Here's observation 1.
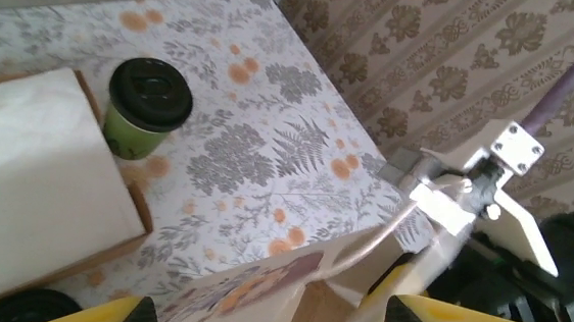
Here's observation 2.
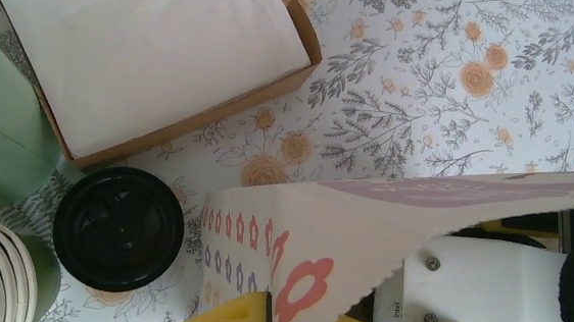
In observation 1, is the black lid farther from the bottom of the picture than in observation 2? yes
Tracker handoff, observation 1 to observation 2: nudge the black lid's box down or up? down
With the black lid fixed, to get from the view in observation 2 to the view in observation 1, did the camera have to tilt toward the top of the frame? no
